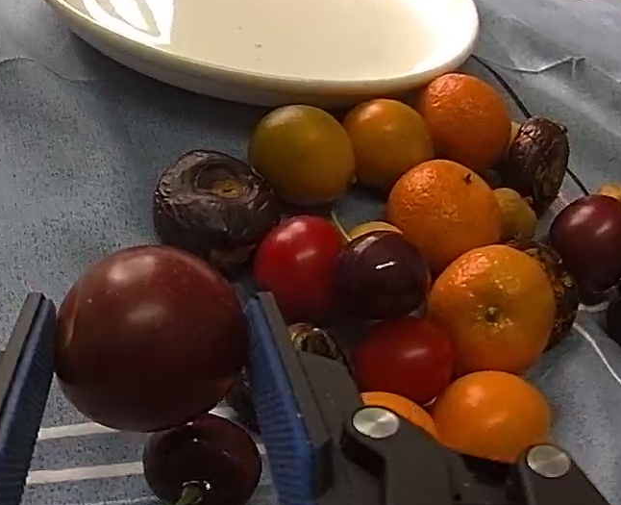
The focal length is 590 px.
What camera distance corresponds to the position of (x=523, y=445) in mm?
157

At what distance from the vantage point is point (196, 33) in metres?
0.283

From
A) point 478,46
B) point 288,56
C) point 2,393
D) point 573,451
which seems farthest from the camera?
point 478,46

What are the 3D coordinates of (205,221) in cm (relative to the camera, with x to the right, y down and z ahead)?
(-3.3, -1.0, 18.5)

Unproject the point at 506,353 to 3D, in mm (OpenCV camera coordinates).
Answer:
(62, 32, 177)

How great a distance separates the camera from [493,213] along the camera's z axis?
0.211 meters

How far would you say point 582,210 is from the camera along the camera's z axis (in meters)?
0.226

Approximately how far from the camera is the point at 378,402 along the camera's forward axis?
155mm

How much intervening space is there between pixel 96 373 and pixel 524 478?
0.082m

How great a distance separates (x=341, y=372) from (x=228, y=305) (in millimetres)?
33

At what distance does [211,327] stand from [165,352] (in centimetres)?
1.1

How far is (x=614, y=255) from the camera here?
22.1cm

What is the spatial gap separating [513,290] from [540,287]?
1.1 centimetres

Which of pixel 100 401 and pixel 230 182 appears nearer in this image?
pixel 100 401

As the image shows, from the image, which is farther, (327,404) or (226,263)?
(226,263)

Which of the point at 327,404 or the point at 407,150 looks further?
the point at 407,150

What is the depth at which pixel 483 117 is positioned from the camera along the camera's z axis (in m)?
0.242

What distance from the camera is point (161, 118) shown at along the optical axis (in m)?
0.244

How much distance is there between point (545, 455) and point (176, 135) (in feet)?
0.653

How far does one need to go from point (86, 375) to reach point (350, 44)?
0.250 metres

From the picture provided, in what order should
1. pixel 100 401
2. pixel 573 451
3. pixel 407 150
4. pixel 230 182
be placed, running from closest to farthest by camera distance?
pixel 100 401
pixel 573 451
pixel 230 182
pixel 407 150

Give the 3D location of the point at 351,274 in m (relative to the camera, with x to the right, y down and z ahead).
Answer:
(0.012, 0.006, 0.171)

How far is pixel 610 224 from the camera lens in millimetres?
221
